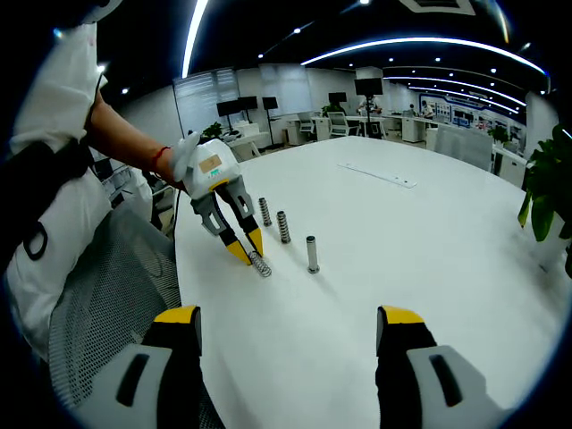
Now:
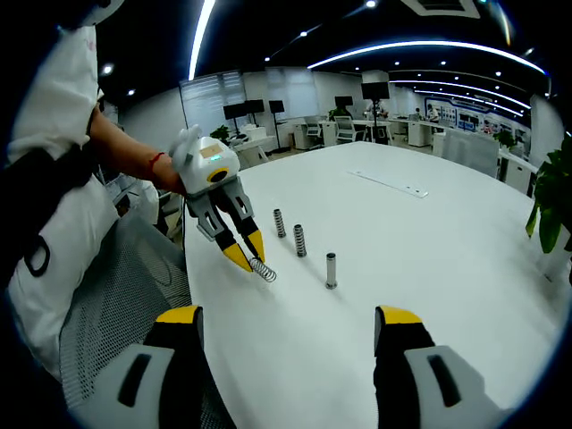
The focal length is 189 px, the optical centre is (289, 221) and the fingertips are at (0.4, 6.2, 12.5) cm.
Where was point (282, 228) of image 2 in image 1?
[268, 216]
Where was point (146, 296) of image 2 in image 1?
[137, 286]
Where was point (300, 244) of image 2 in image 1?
[284, 230]
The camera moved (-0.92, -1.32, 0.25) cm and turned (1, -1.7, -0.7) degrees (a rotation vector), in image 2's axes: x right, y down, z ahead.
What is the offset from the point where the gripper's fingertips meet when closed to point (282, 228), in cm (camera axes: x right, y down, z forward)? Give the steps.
In image 1: (268, 216)
Lens distortion: small
Corrected for the turn = (268, 216) rotated by (-1, 1.7, 0.7) degrees = (274, 219)
Parallax in y = 219 - 228 = -9 px, too small to triangulate
Depth: about 36.9 cm
Right of the camera = (x - centre x) * depth / focal length = (282 - 289) * 36.9 / 189 = -1.4 cm
Down from the camera = (y - centre y) * depth / focal length = (228 - 221) * 36.9 / 189 = 1.4 cm
Offset = (right, down, depth) - fingertips = (-1.4, 1.4, 36.9) - (0.4, 6.2, 12.5) = (-1.8, -4.8, 24.4) cm
Is that point where the fingertips would close? no
